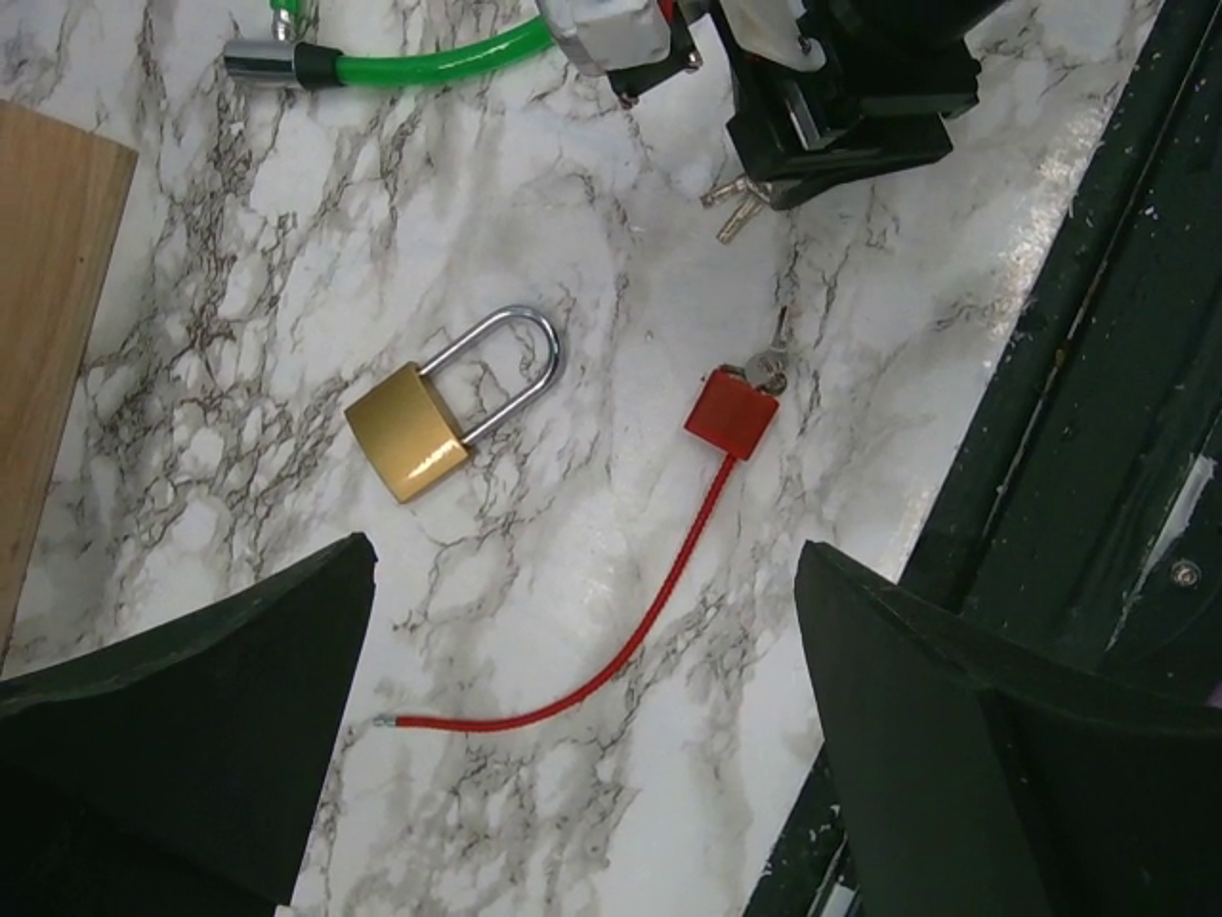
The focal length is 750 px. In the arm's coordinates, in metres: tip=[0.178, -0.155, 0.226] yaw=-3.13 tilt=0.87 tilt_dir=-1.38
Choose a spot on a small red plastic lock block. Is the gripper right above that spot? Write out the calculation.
Small red plastic lock block: at (732, 415)
Going straight down, the gripper lands at: (695, 495)
Offset right in the image ≈ 0.018 m
Offset up in the image ≈ 0.037 m
Image right, in the arm's axes = (cos(yaw), sin(yaw)) = (cos(-3.13), sin(-3.13)) = (-1.000, -0.012)
Image up, in the arm's axes = (-sin(yaw), cos(yaw)) = (0.012, -1.000)
Move = offset right · image right + offset up · image up = 0.018 · (-1.000, -0.012) + 0.037 · (0.012, -1.000) = (-0.018, -0.037) m
Goal = tip + move = (0.178, -0.155) + (-0.018, -0.037) = (0.160, -0.192) m
Length of the move = √((-0.018)² + (-0.037)²) = 0.041 m
Lined up (within 0.02 m)? 0.041 ≥ 0.02, so no
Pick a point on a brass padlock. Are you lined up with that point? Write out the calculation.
Brass padlock: at (405, 428)
Going straight down, the gripper lands at: (695, 495)
Offset right in the image ≈ -0.141 m
Offset up in the image ≈ 0.033 m
Image right, in the arm's axes = (cos(yaw), sin(yaw)) = (cos(-3.13), sin(-3.13)) = (-1.000, -0.012)
Image up, in the arm's axes = (-sin(yaw), cos(yaw)) = (0.012, -1.000)
Move = offset right · image right + offset up · image up = -0.141 · (-1.000, -0.012) + 0.033 · (0.012, -1.000) = (0.141, -0.031) m
Goal = tip + move = (0.178, -0.155) + (0.141, -0.031) = (0.319, -0.186) m
Length of the move = √(0.141² + (-0.031)²) = 0.144 m
Lined up (within 0.02 m)? 0.144 ≥ 0.02, so no
